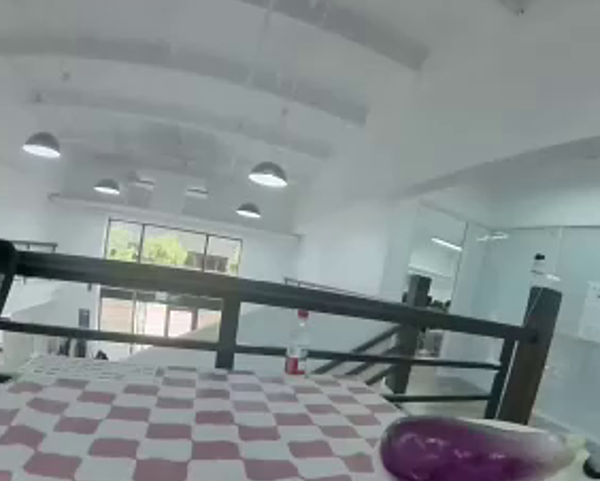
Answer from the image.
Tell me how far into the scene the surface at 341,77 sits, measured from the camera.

4.28 m

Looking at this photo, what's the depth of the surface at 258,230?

6.90 m

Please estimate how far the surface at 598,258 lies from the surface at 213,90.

5.39 m

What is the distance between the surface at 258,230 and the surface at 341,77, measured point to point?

3.51 m

